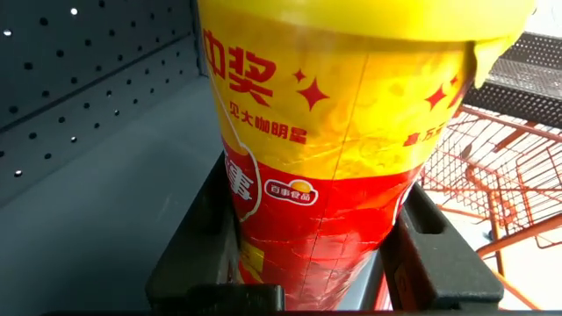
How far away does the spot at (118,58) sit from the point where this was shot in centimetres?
~29.2 centimeters
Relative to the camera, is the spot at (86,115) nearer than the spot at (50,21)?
No
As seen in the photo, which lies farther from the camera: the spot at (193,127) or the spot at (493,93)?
The spot at (493,93)
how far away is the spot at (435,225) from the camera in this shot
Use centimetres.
~8.0 centimeters
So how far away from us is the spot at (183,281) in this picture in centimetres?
~6.5 centimeters
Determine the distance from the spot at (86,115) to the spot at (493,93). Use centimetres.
~74.9 centimeters
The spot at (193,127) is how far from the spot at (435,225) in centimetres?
~27.6 centimeters
